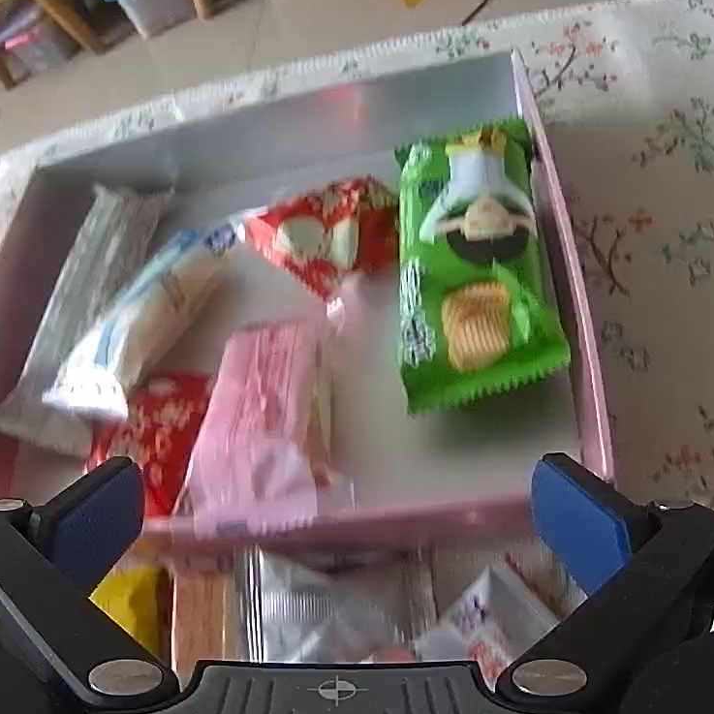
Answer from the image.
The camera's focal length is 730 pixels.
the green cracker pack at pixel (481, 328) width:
4.7 cm.
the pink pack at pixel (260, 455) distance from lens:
20.7 cm.
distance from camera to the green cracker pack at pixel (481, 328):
23.0 cm.
